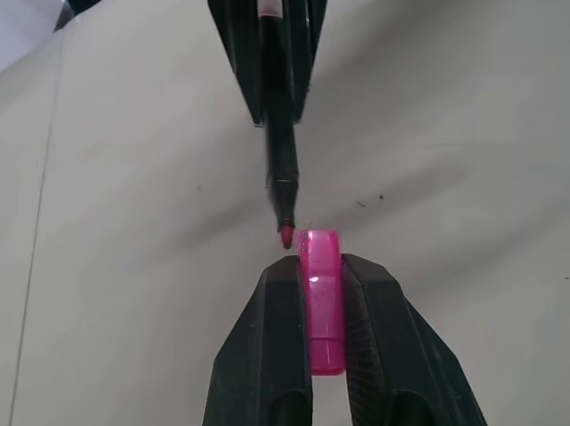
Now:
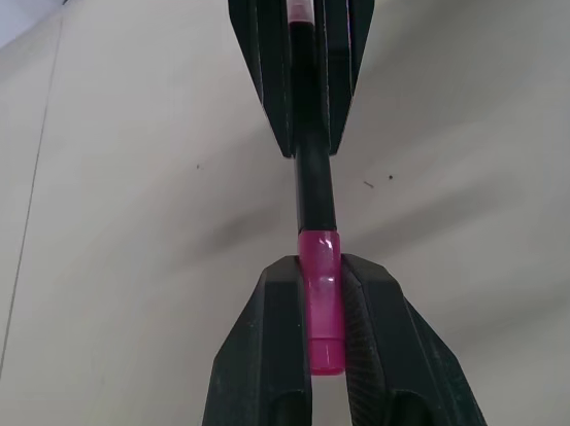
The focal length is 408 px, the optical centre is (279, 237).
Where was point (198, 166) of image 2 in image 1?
[193, 157]
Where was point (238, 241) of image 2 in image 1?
[230, 224]
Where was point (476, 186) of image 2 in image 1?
[450, 163]
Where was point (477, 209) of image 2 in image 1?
[451, 184]
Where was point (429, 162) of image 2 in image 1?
[407, 142]
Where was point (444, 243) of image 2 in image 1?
[420, 216]
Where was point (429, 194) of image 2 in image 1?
[406, 173]
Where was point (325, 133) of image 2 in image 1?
[294, 105]
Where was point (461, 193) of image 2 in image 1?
[436, 170]
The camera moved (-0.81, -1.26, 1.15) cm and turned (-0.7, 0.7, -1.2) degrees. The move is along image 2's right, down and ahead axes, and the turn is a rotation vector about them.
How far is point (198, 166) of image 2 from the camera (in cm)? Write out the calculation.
Same point in image 1: (193, 157)
Lens distortion: small
Corrected for the turn = (193, 157) rotated by (0.7, -0.7, 1.2) degrees = (189, 150)
Parallax in y = 150 - 166 = -16 px
Pixels from centre = 150 - 237 = -87 px
Depth = (focal length · move down - pixels from centre · move ahead) / parallax = (408 · (-1.26) - (-87) · 1.15) / (-16) = (-514.08 - (-100.05)) / (-16) = -414.03 / (-16) = 25.9 cm
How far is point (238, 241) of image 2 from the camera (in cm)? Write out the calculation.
Same point in image 1: (230, 224)
Lens distortion: small
Corrected for the turn = (230, 224) rotated by (0.7, -0.7, 1.2) degrees = (225, 218)
Parallax in y = 218 - 241 = -23 px
Pixels from centre = 218 - 237 = -19 px
Depth = (focal length · move down - pixels from centre · move ahead) / parallax = (408 · (-1.26) - (-19) · 1.15) / (-23) = (-514.08 - (-21.85)) / (-23) = -492.23 / (-23) = 21.4 cm
